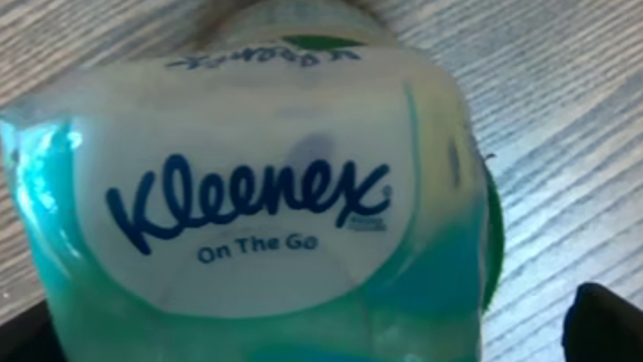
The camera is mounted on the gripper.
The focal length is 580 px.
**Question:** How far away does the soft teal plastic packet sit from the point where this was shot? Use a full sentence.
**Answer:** In camera coordinates, the soft teal plastic packet has a depth of 61 mm.

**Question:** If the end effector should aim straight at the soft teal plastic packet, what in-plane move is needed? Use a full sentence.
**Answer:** To point right at the soft teal plastic packet, I need to shift 9 mm left and 38 mm up.

